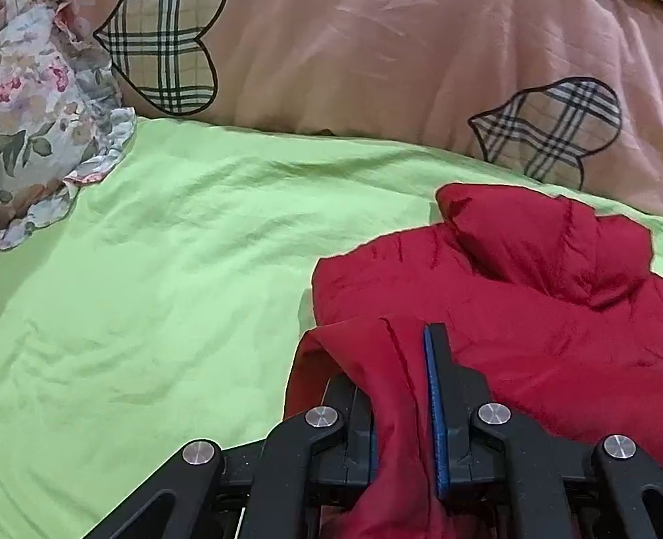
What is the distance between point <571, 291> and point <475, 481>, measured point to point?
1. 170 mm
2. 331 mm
2

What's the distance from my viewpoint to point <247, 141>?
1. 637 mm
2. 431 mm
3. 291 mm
2

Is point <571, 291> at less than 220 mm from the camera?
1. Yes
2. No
2

